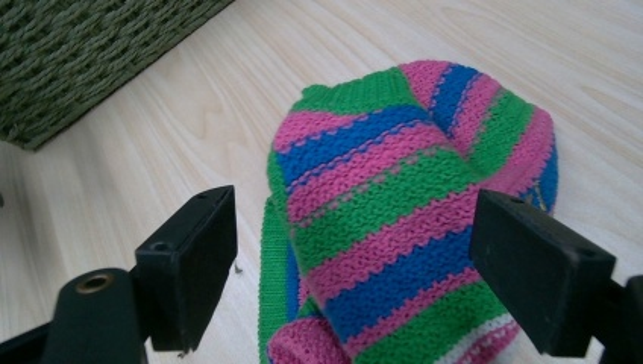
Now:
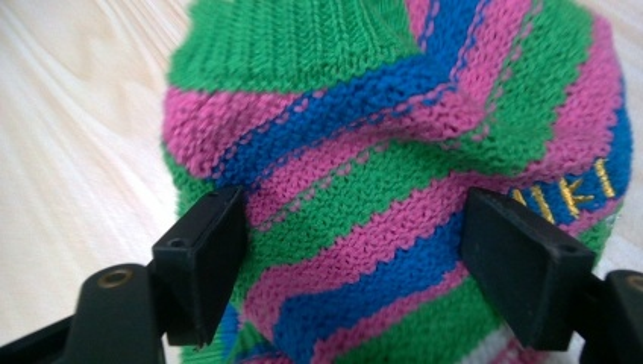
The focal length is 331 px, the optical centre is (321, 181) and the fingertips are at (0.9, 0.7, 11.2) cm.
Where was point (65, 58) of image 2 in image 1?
[191, 126]
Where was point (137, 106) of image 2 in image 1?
[235, 158]
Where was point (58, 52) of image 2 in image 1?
[186, 122]
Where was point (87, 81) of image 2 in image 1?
[204, 141]
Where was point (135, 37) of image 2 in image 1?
[237, 112]
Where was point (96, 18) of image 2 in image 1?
[213, 101]
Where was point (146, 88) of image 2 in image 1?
[242, 146]
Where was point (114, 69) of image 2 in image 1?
[222, 133]
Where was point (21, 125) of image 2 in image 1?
[160, 169]
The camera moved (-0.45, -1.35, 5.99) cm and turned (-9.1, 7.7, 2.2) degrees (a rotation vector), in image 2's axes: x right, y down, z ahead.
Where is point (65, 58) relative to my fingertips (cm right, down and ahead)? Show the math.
In image 1: (191, 126)
Lens distortion: small
With the camera's turn undone = (191, 126) rotated by (9.1, -7.7, -2.2) degrees = (126, 71)
Disparity in x = 126 - 65 = 61 px
Pixels from centre = 126 - 321 = -195 px
Depth = (focal length · move right - pixels from centre · move ahead) / disparity = (331 · (-0.45) - (-195) · 5.99) / 61 = (-148.95 - (-1168.05)) / 61 = 1019.1 / 61 = 16.7 cm
Right of the camera = (x - centre x) · depth / focal length = (65 - 321) · 16.7 / 331 = -12.9 cm
Down from the camera = (y - centre y) · depth / focal length = (58 - 181) · 16.7 / 331 = -6.2 cm
Offset = (right, down, depth) - fingertips = (-12.9, -6.2, 16.7) - (0.9, 0.7, 11.2) = (-13.8, -6.9, 5.5) cm
Between the fingers? no
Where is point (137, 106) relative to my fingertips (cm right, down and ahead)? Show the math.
In image 1: (235, 158)
Lens distortion: small
With the camera's turn undone = (235, 158) rotated by (9.1, -7.7, -2.2) degrees = (181, 106)
Disparity in x = 181 - 137 = 44 px
Pixels from centre = 181 - 321 = -140 px
Depth = (focal length · move right - pixels from centre · move ahead) / disparity = (331 · (-0.45) - (-140) · 5.99) / 44 = (-148.95 - (-838.6)) / 44 = 689.65 / 44 = 15.7 cm
Right of the camera = (x - centre x) · depth / focal length = (137 - 321) · 15.7 / 331 = -8.7 cm
Down from the camera = (y - centre y) · depth / focal length = (106 - 181) · 15.7 / 331 = -3.6 cm
Offset = (right, down, depth) - fingertips = (-8.7, -3.6, 15.7) - (0.9, 0.7, 11.2) = (-9.6, -4.3, 4.5) cm
Between the fingers? no
